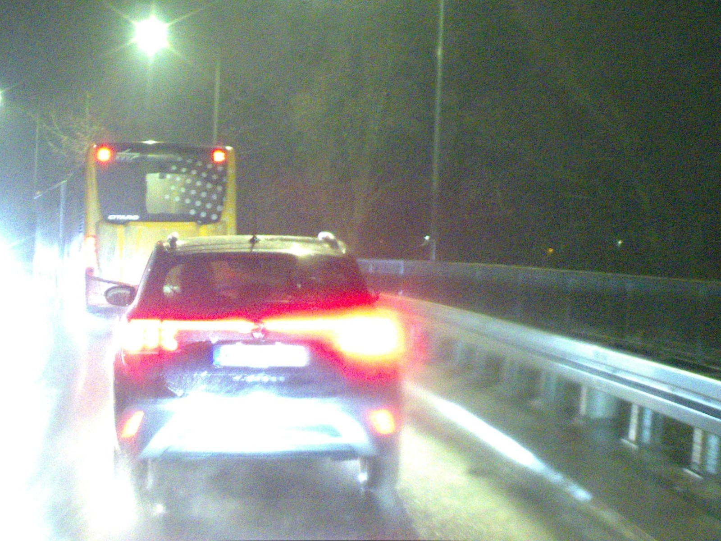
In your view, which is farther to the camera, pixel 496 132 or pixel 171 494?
pixel 496 132

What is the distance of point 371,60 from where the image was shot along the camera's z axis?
38503mm

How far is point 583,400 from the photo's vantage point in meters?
13.2

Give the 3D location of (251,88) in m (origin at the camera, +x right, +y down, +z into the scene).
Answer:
(-3.18, -5.29, 44.97)

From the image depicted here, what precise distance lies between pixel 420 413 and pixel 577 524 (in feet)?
3.35

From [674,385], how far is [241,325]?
2.76 meters

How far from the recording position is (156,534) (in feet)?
26.3

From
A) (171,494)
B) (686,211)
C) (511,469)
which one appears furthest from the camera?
(686,211)

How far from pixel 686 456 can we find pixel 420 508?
8.70ft

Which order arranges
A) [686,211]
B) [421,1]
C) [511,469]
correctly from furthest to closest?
[421,1] → [686,211] → [511,469]

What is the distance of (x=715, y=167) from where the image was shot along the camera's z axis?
3371 centimetres

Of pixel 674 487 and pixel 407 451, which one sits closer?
pixel 407 451

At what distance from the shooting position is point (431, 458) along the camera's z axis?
830cm

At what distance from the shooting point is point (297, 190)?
8.31m

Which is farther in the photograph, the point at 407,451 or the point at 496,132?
the point at 496,132

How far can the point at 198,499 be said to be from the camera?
8264 mm

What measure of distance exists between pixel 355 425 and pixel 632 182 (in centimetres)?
2629

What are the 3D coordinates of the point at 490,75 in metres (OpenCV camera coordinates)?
(3.68, -5.45, 43.69)

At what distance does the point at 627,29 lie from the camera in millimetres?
31228

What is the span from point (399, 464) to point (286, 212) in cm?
147

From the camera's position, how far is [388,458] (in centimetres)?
829

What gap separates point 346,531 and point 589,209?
107 feet

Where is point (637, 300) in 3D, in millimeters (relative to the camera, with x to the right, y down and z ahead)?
(3601, 385, 20114)
